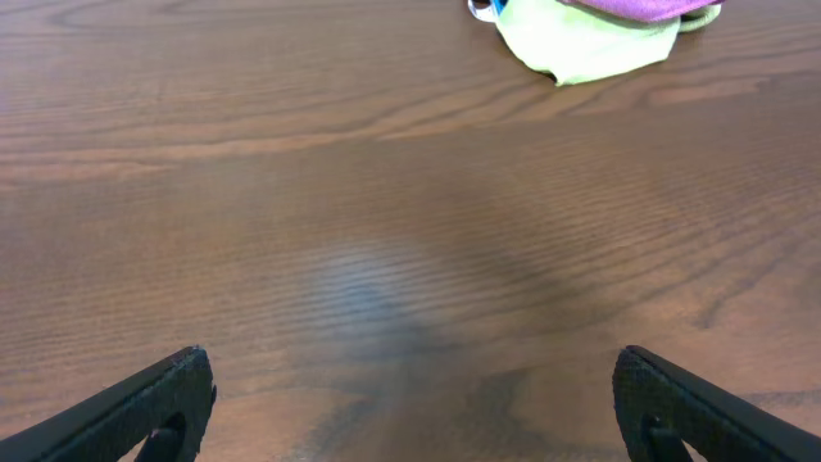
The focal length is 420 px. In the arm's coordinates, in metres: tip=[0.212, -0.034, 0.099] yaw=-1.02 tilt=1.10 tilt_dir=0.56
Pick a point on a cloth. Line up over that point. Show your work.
Cloth: pixel (574, 42)
Spot straight below the gripper: below the image
Offset right in the image ≈ 0.145 m
Offset up in the image ≈ 0.324 m
Image right, in the arm's axes = (cos(yaw), sin(yaw)) = (cos(-1.02), sin(-1.02)) = (0.523, -0.852)
Image up, in the arm's axes = (-sin(yaw), cos(yaw)) = (0.852, 0.523)
Move = offset right × image right + offset up × image up = 0.145 × (0.523, -0.852) + 0.324 × (0.852, 0.523) = (0.352, 0.046) m
New position = tip + move = (0.212, -0.034) + (0.352, 0.046) = (0.564, 0.012) m
Length of the move = √(0.352² + 0.046²) = 0.355 m
Lined up before the move (within 0.02 m)? 0.355 ≥ 0.02, so no
